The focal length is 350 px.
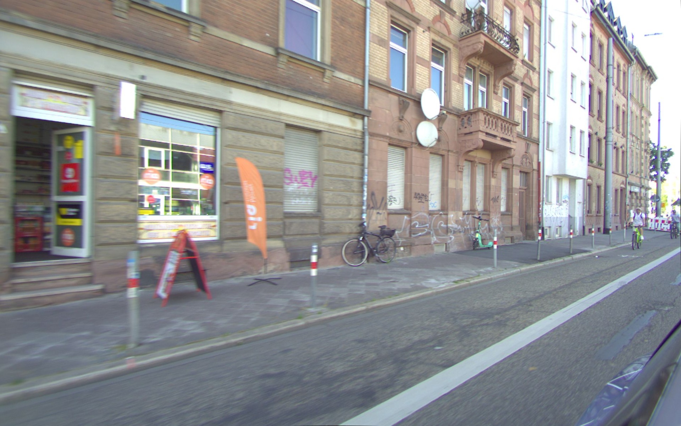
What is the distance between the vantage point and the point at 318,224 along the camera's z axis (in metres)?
8.75

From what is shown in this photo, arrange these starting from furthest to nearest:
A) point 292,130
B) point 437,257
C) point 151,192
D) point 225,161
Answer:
point 437,257 > point 292,130 > point 225,161 > point 151,192

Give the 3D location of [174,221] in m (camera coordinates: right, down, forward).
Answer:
(-3.12, 0.23, 6.78)

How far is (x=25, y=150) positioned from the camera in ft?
28.1

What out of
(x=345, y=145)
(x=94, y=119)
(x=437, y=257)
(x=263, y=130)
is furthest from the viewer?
(x=437, y=257)

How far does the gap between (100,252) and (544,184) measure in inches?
758

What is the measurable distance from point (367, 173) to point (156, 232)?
5494mm

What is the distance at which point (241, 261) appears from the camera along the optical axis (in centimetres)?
731

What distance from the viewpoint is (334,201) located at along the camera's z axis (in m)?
8.97

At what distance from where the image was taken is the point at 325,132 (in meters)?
8.79

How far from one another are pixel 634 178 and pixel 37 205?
41171 millimetres

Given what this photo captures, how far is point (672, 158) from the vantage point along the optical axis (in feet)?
141

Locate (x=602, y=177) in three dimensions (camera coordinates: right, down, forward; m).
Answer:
(18.91, -2.17, 25.02)

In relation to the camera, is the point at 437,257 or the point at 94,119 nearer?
the point at 94,119

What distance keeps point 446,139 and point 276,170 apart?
712 cm

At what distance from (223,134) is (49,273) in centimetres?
366

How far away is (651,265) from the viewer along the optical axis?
10.2 m

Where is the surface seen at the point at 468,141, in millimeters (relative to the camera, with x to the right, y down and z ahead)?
(4729, -2302, 12574)

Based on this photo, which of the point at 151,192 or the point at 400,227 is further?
the point at 400,227

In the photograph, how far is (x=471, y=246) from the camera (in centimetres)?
1313

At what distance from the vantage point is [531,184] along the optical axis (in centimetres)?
1756

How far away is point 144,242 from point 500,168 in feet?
46.5

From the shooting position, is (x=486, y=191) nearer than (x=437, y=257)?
No
